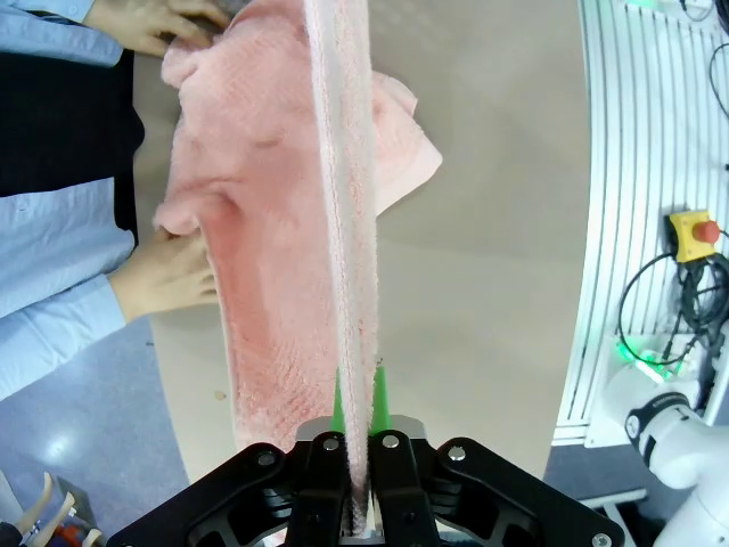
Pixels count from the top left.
how far is the spot at pixel <682, 445> from the spot at pixel <407, 189> in real life
a: 0.115 m
b: 1.142 m
c: 0.532 m
d: 0.248 m
c: 0.532 m

I'd like the distance from the camera to the spot at pixel <522, 210>.
a: 0.730 m
b: 0.466 m
c: 0.190 m
d: 0.298 m
b: 0.466 m

The spot at pixel <169, 124> — depth?
a: 0.477 m
b: 0.336 m
c: 0.677 m
a: 0.477 m

Work out how far the spot at pixel <9, 336> is from the camera's viewpoint.
a: 0.329 m
b: 0.111 m
c: 0.192 m
d: 0.065 m
a: 0.329 m

In this picture, how far from the camera is the spot at pixel <483, 124>?
a: 0.211 m
b: 0.047 m
c: 0.100 m
d: 0.445 m
d: 0.445 m

How far is the spot at pixel <522, 210> from the spot at pixel <9, 336>?
a: 2.421 m
b: 0.967 m
c: 1.530 m
d: 0.611 m
d: 0.611 m

